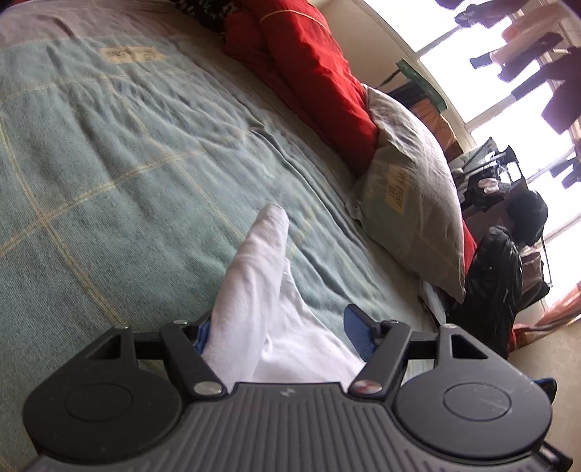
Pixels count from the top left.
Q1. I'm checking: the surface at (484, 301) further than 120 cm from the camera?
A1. No

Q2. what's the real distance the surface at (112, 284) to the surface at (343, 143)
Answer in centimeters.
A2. It's about 57.5 cm.

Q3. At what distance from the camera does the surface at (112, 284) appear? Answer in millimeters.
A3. It's about 161 mm away.

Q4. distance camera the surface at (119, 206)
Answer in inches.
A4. Roughly 7.5 in.

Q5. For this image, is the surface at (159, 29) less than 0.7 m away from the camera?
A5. Yes

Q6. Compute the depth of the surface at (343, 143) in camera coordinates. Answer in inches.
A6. 23.7 in or so.

